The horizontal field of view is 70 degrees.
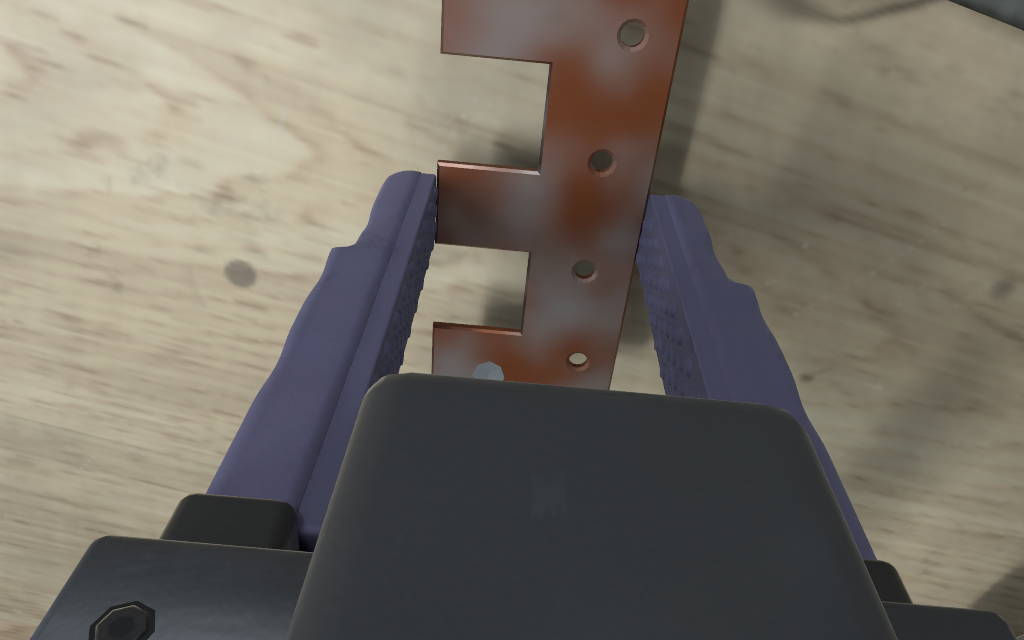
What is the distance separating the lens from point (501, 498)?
1.65 inches

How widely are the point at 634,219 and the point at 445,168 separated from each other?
44 millimetres

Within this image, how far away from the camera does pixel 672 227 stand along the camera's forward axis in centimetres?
14.9

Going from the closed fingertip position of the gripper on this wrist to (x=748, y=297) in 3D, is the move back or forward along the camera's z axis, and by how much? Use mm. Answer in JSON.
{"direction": "back", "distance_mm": 40}

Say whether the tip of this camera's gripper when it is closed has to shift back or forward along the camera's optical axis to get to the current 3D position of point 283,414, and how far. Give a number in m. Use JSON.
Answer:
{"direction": "back", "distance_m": 0.075}

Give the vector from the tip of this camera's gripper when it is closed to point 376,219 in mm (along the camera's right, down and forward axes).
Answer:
(-33, 4, -25)

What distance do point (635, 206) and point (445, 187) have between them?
0.139 feet

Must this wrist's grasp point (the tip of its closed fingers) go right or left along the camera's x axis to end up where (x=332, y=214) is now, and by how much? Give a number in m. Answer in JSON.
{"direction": "left", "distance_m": 0.054}

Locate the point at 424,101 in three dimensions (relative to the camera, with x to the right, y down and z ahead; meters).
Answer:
(-0.021, -0.052, 0.175)

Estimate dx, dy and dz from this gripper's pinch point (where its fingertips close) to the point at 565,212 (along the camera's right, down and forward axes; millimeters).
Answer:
(6, -1, -3)

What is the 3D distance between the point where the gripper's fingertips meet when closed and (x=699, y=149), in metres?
0.045

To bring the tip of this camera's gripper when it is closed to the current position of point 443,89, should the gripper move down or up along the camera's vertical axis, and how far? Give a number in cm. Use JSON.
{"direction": "up", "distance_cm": 3.1}

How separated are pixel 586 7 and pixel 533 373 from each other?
89 mm

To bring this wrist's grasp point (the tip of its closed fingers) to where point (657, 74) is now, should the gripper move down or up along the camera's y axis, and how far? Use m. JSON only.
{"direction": "up", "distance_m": 0.026}

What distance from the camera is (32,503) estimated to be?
0.857ft

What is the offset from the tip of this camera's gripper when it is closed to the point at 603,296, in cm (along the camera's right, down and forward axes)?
(1.6, 1.8, 0.9)

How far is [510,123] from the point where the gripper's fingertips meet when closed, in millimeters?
27

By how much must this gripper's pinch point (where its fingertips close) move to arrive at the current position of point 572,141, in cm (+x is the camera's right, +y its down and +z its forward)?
(0.7, -1.4, -1.2)

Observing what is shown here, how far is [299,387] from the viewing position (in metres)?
0.097

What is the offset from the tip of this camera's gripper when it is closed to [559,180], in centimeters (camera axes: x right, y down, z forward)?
(0.4, -0.7, -0.7)
